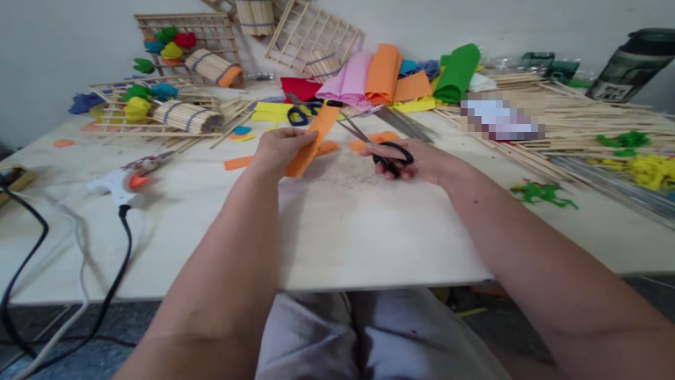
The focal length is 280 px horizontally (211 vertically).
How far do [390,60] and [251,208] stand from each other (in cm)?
56.2

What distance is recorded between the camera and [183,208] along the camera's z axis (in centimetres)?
37.9

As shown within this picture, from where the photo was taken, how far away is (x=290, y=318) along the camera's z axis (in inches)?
16.35

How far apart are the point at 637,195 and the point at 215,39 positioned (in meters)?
0.87

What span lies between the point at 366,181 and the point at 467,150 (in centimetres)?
19.0

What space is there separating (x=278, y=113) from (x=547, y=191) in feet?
1.58

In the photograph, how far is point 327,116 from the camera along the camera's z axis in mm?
388

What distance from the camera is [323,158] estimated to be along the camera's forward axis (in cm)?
44.3

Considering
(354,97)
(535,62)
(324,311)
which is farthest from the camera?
(535,62)

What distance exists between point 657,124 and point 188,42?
37.36 inches

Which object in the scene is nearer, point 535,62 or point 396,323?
point 396,323

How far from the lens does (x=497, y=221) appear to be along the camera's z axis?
287 millimetres

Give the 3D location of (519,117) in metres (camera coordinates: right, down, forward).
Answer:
(0.309, -0.164, 0.452)

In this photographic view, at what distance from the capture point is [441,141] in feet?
1.53

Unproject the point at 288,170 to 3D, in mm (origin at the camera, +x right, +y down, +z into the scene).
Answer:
(-64, -34, 360)

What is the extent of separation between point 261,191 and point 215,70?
534mm

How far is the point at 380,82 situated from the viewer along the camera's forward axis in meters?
0.54

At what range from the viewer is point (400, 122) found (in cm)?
51.2

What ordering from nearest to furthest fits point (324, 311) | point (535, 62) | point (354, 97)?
point (324, 311) → point (354, 97) → point (535, 62)

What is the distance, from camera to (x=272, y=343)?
0.39 meters

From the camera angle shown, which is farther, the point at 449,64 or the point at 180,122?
the point at 449,64

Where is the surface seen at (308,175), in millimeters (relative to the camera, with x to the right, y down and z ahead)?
(-43, -31, 413)

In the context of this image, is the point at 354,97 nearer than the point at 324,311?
No
